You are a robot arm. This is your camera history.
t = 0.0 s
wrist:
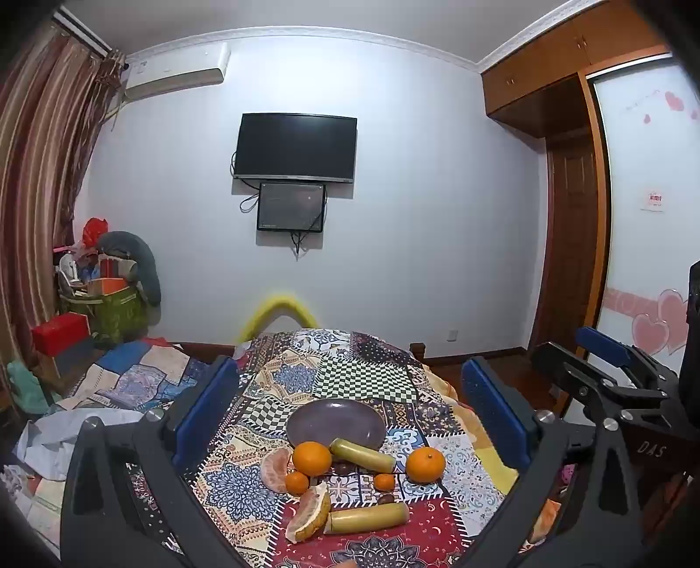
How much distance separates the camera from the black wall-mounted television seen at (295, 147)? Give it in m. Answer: ~1.44 m
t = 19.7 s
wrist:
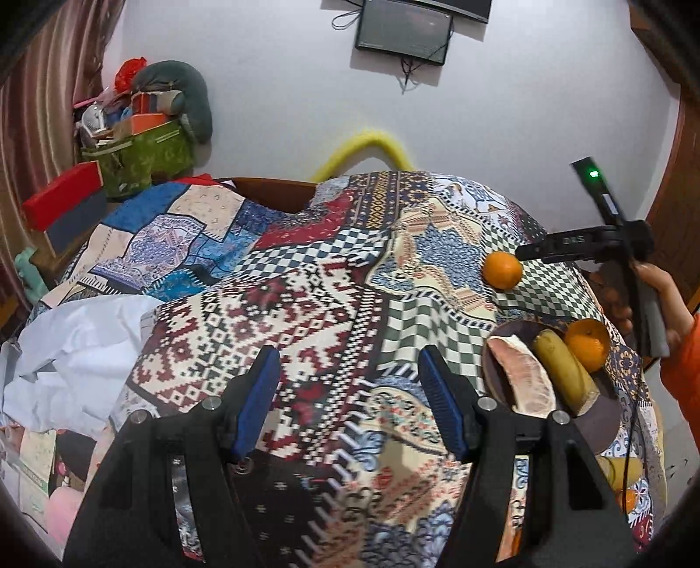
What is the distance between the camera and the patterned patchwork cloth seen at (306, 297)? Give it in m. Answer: ~0.24 m
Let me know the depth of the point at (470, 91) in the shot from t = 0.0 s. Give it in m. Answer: ~1.61 m
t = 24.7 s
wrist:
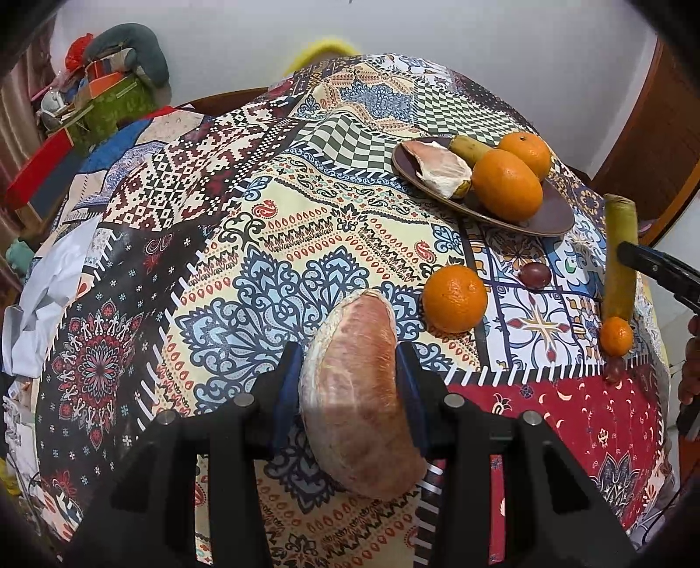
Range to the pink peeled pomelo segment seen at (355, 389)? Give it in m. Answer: ~0.10 m
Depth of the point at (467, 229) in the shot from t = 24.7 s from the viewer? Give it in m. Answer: ~0.20 m
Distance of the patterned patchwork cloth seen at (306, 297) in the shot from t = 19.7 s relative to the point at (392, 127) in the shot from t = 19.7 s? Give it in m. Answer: ~1.19 m
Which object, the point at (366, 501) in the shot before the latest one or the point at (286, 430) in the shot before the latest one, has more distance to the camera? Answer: the point at (286, 430) in the shot before the latest one
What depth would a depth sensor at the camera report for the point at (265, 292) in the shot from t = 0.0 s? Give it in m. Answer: ~1.64 m
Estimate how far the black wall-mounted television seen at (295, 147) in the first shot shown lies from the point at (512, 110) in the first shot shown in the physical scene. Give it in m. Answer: ~1.62 m
